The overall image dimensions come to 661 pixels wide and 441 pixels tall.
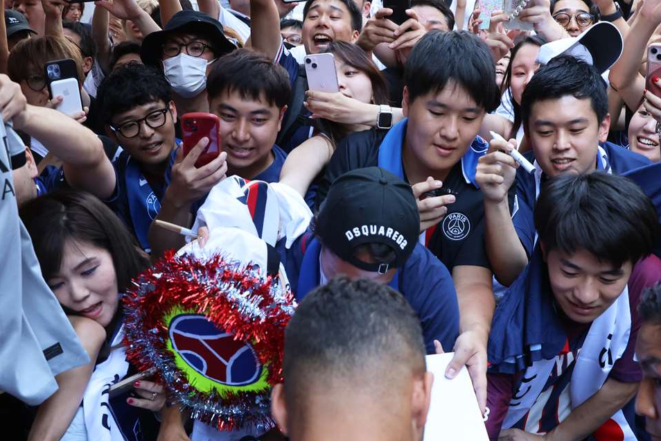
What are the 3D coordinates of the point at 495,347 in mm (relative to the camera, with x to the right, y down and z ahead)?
(538, 417, 2415)

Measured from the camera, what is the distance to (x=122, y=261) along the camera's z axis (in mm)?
2353

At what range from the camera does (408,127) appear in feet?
9.86

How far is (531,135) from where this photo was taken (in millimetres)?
3005

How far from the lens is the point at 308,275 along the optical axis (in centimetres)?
235

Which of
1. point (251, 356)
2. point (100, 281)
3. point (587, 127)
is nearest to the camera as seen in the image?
point (251, 356)

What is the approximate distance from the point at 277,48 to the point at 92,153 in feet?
5.50

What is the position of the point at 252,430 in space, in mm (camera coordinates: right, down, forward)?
(-218, 586, 2047)

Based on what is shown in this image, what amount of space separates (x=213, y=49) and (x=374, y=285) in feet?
8.72

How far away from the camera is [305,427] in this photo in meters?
1.26

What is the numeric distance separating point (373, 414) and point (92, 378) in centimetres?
121

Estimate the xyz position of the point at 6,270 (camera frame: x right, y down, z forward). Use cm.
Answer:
(-80, 12, 182)

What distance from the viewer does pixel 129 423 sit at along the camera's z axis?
2297 mm

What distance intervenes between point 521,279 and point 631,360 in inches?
17.3

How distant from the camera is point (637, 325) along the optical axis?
249 cm

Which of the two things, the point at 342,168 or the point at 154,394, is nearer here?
the point at 154,394

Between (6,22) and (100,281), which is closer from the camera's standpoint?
(100,281)

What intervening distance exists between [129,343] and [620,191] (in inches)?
63.1

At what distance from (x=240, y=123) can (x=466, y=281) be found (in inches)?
45.5

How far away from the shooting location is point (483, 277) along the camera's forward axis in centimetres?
270

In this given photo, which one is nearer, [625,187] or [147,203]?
[625,187]

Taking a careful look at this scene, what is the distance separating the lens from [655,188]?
2644mm

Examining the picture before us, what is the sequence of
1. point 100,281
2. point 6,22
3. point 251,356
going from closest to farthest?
point 251,356 < point 100,281 < point 6,22
